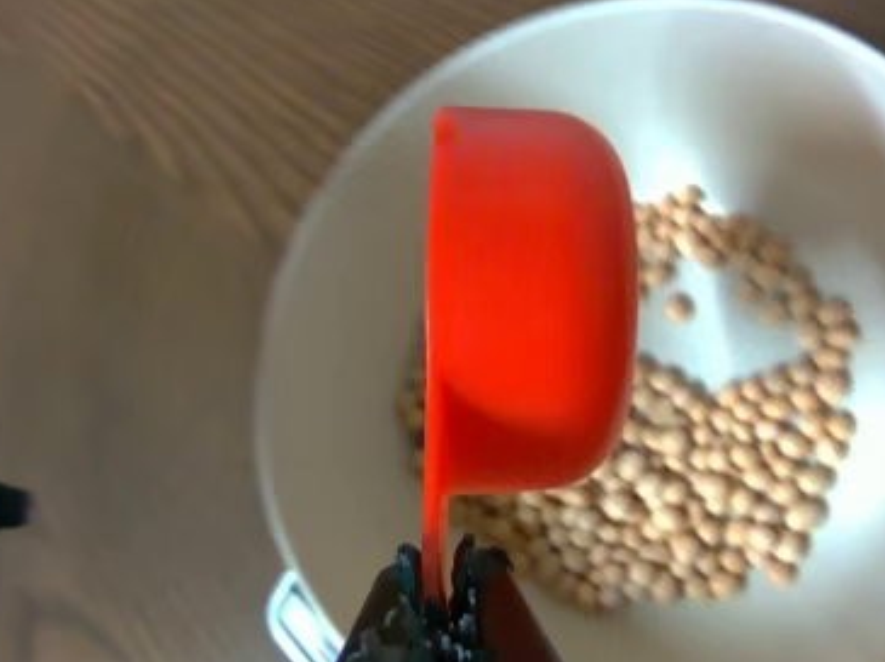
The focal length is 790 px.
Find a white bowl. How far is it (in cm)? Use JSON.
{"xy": [745, 103], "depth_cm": 18.3}
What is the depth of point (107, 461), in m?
0.382
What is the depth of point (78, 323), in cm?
42.1
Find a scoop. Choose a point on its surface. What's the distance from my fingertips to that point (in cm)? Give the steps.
Where the fingertips would meet: at (420, 633), depth ≈ 9.5 cm
Scoop: at (529, 263), depth ≈ 9.5 cm
Ahead = object depth - fingertip depth = 9.5 - 9.5 = 0.0 cm
Right of the fingertips ≈ 1.3 cm
Down from the fingertips ≈ -4.5 cm
Total distance = √(ahead² + right² + down²) = √(0.0² + 1.3² + (-4.5)²) = 4.7 cm
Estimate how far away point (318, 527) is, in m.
0.199
